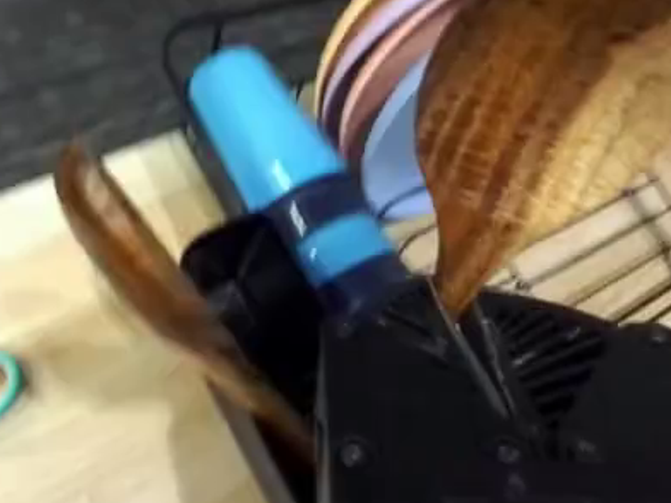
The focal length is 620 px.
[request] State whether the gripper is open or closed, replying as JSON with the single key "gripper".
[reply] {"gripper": "closed"}
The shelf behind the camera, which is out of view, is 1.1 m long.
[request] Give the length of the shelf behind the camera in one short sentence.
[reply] The shelf behind the camera is 1.1 m long.
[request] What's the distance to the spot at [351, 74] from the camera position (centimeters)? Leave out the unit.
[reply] 34.1
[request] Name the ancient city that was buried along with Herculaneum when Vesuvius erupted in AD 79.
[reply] Pompeii
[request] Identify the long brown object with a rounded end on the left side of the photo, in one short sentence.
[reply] It is a wooden utensil that looks like a spoon.
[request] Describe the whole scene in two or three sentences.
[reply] A black robotic gripper is over a light wooden surface, with a wooden utensil at its fingertips. Around it are a wire rack, a stack of pastel-coloured dishes, a blue and navy cylindrical stack, and another wooden utensil standing in a dark container. Part of a teal ring shows at the left edge, and the picture is somewhat blurry.
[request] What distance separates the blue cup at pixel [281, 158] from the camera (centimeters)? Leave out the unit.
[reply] 34.9
